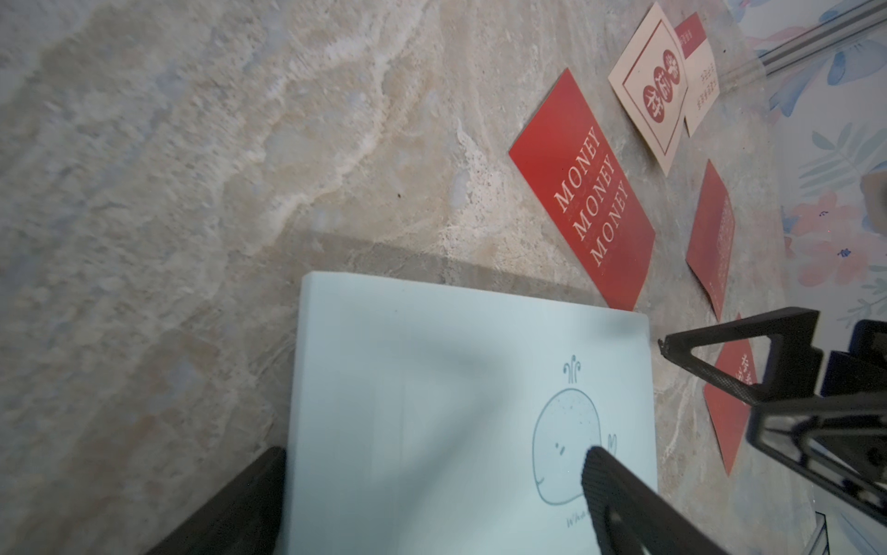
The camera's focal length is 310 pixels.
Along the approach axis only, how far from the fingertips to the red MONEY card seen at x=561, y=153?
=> That'd be 14.1 centimeters.
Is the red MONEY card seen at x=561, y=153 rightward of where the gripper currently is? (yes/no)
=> yes
